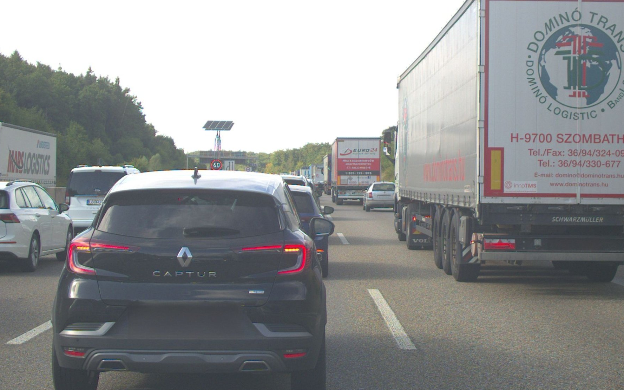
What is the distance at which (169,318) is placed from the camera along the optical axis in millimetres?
7318

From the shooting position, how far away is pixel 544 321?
43.1ft

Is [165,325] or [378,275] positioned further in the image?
[378,275]

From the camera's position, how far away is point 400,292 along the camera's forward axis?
16506 mm

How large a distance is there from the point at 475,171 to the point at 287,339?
8460 millimetres

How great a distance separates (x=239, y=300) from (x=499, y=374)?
3.01m

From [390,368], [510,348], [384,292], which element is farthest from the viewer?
[384,292]

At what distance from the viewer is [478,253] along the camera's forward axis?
17.3 m

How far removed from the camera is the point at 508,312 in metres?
14.4

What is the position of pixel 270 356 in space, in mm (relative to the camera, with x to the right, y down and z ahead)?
(-253, 971, 7291)

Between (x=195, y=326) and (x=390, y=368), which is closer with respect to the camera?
(x=195, y=326)

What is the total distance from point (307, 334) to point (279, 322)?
19 centimetres

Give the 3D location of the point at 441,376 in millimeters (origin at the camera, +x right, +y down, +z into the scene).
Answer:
(1004, 1394, 9293)

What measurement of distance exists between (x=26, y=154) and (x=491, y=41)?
50.1 m

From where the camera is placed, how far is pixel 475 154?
15077 mm

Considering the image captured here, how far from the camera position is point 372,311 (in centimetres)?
1402

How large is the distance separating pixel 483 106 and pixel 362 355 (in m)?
5.46

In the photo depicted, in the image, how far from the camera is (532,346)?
440 inches

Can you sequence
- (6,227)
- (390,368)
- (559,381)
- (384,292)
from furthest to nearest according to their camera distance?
(6,227), (384,292), (390,368), (559,381)

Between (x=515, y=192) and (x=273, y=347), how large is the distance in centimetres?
811

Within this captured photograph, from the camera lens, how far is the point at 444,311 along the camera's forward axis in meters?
14.1

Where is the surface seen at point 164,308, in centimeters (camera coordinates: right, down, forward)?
(-88, 68, 724)

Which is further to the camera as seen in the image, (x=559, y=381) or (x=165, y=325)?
(x=559, y=381)
